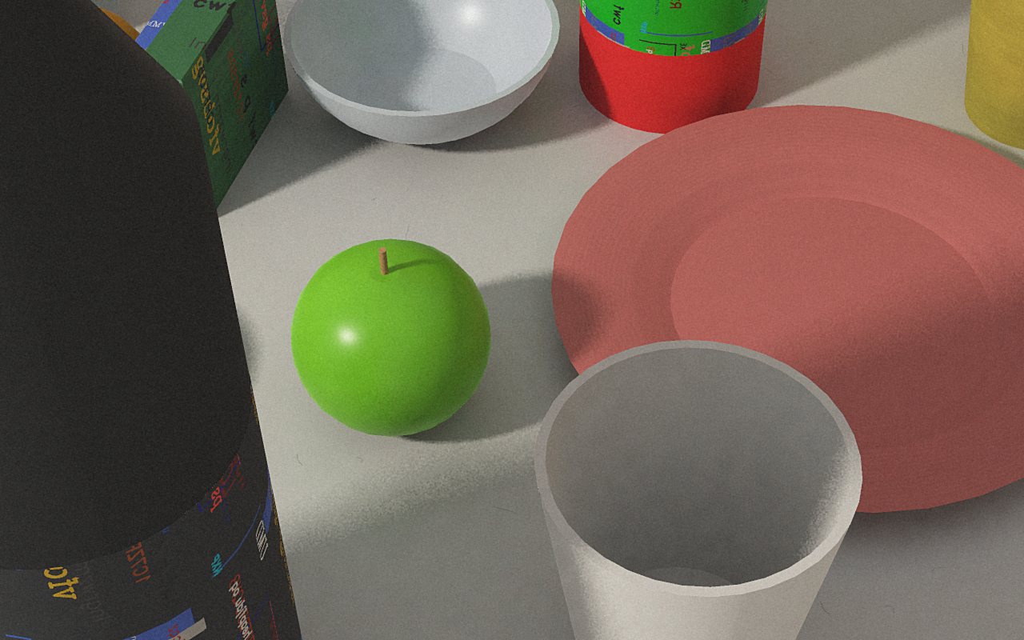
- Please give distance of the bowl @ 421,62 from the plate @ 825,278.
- 204 mm
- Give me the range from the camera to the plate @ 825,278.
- 632 mm
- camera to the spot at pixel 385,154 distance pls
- 691 mm
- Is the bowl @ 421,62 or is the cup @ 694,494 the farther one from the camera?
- the bowl
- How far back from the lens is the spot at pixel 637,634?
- 458 mm
